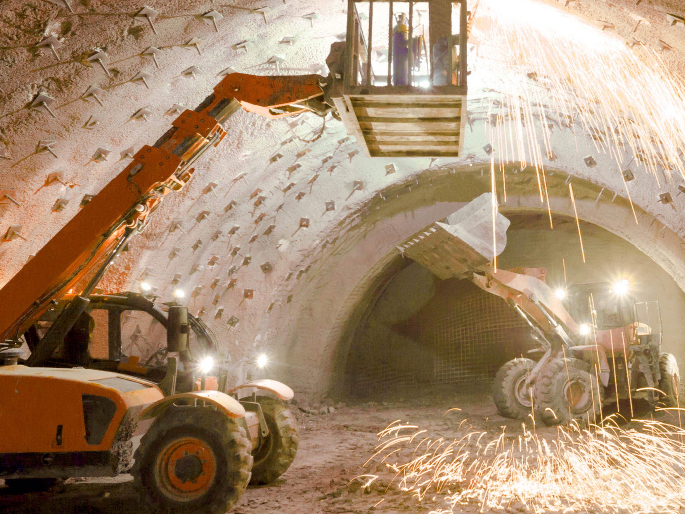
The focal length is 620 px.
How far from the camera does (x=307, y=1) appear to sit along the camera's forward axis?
5406 mm

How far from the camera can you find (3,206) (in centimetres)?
563

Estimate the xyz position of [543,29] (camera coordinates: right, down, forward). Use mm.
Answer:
(1933, -2188, 5824)

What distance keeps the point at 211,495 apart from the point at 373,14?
4.21 meters

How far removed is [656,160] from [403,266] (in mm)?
5599

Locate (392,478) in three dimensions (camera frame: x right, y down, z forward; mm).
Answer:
(464, 2040, 5764)

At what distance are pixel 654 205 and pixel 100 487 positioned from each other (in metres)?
7.31

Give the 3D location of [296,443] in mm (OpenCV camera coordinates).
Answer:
(-421, 1735, 5825)

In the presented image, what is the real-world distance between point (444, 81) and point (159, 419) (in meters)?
3.16

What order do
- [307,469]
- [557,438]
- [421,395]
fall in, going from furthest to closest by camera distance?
[421,395] → [557,438] → [307,469]

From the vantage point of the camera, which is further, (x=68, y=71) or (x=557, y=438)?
(x=557, y=438)

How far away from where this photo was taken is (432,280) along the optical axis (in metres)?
13.5

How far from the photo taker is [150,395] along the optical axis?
4746 mm

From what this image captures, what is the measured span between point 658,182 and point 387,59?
4.51 m

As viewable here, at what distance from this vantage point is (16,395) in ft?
14.4

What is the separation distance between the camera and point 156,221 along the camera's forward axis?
7.29 m

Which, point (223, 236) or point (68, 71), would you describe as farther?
point (223, 236)

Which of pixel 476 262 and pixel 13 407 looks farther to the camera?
pixel 476 262

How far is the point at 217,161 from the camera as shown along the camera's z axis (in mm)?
7251

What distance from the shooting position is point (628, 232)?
9.06 metres

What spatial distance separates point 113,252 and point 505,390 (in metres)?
6.05

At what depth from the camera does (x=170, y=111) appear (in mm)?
6104

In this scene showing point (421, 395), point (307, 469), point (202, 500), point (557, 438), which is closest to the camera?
point (202, 500)
